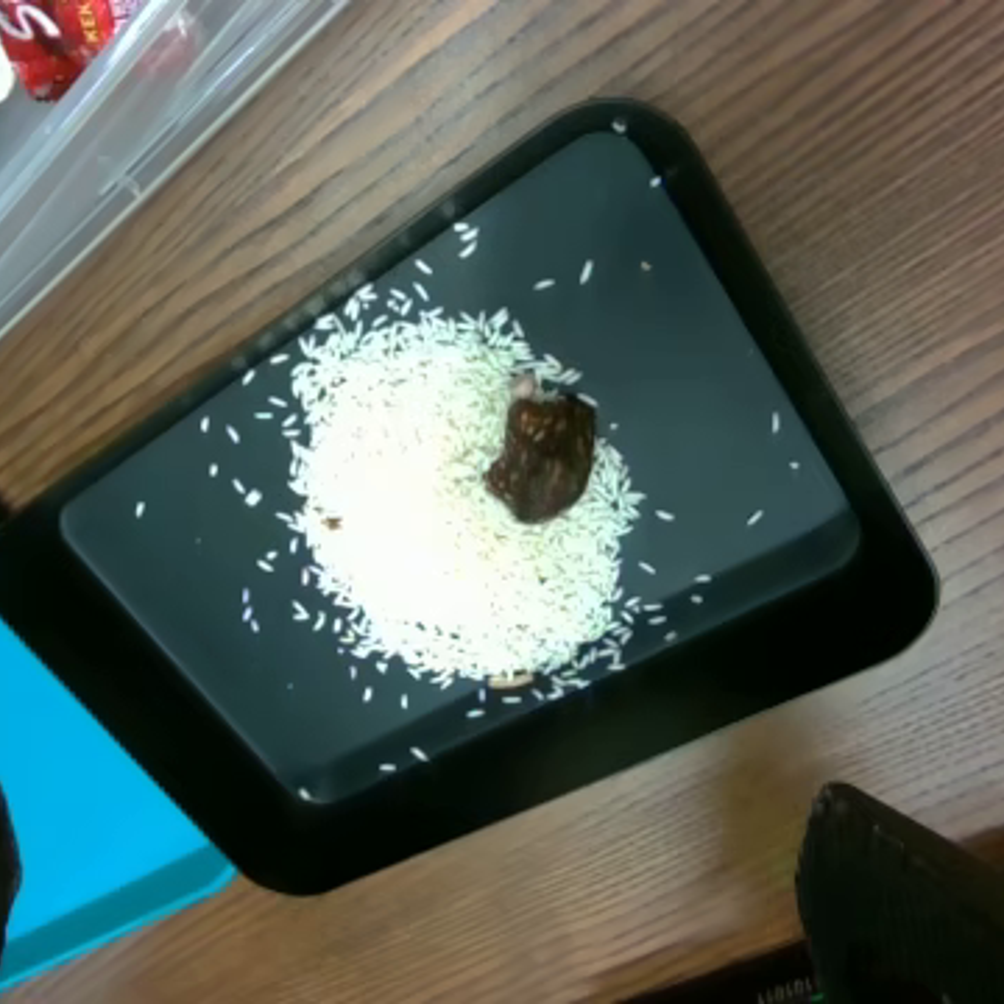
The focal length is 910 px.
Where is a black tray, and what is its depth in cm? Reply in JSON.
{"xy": [121, 589], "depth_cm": 35.6}
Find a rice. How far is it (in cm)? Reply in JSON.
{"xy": [469, 589], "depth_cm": 33.0}
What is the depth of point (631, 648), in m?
0.330
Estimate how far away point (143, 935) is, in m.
0.453
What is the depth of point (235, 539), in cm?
33.8
